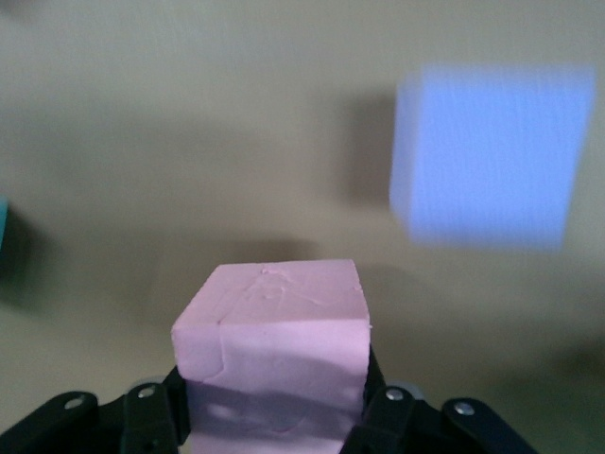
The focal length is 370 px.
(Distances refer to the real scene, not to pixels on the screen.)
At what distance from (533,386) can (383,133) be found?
0.182 m

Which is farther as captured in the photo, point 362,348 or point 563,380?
point 563,380

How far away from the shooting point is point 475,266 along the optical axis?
207mm

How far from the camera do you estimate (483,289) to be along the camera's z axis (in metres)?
0.210

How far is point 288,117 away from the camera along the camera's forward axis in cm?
19.4

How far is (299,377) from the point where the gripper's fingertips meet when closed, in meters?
0.052

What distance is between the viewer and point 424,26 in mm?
177

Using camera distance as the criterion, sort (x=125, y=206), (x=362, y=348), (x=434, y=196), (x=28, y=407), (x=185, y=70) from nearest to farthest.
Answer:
1. (x=362, y=348)
2. (x=434, y=196)
3. (x=185, y=70)
4. (x=125, y=206)
5. (x=28, y=407)

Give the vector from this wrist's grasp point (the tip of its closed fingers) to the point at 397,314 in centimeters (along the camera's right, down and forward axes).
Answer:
(6.5, -1.2, 5.4)

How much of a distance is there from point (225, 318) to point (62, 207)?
0.163 meters

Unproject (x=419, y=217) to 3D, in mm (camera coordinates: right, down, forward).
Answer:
(44, -5, 141)

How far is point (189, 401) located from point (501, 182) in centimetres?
13.4

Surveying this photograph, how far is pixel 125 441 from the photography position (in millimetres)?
84

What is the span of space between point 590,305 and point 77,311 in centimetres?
31.3

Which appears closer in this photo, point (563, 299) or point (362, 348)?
point (362, 348)

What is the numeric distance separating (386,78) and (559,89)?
8.1cm

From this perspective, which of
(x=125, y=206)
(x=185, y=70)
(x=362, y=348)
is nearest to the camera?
(x=362, y=348)

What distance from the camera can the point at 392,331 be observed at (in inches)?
8.74

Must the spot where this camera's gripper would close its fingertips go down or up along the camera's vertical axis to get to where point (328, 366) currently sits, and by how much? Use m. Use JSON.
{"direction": "up", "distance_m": 0.020}

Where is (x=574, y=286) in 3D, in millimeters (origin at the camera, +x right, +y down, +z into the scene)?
(153, 31, 206)

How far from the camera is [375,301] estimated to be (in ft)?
0.713

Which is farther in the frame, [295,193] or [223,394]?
[295,193]

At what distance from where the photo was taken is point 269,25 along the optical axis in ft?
0.597

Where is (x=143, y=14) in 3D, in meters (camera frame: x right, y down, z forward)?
(-0.083, -0.110, 0.185)

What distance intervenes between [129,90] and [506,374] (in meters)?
0.275

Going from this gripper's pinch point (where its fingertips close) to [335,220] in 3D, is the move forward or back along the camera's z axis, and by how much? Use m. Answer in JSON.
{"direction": "forward", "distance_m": 0.043}

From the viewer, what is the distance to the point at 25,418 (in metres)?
0.099
